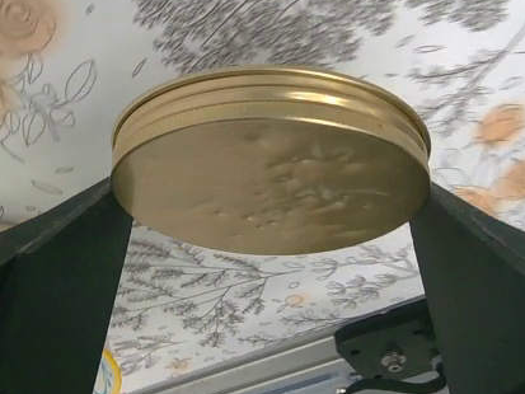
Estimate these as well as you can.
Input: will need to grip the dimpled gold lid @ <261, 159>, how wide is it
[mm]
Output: I'd put it at 76 mm.
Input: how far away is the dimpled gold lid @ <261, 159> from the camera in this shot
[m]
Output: I'd say 0.115 m.
